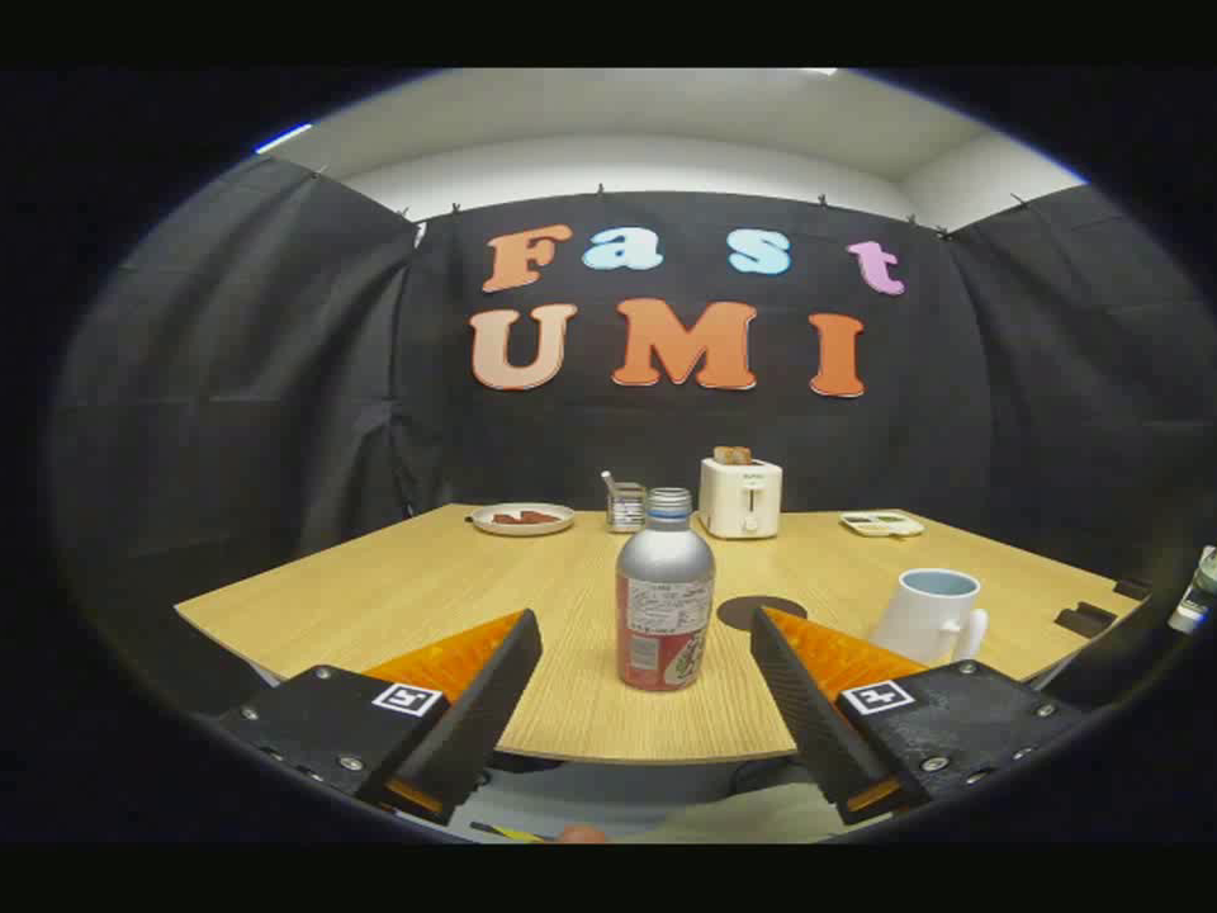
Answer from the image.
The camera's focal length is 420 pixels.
**Not the length, the width: how wide is the silver bottle?**
About 5.8 centimeters across.

**Between the wooden table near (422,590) and the white cup near (933,616), how far is it?**
Straight line: 50.3 centimeters.

**What's the camera's distance to the wooden table?**
It's roughly 42.3 centimeters from the lens.

**what is distance of the white cup to the camera**
It's 22.3 centimeters away.

**What's the depth of the white toaster in this frame?**
That's 64.9 centimeters.

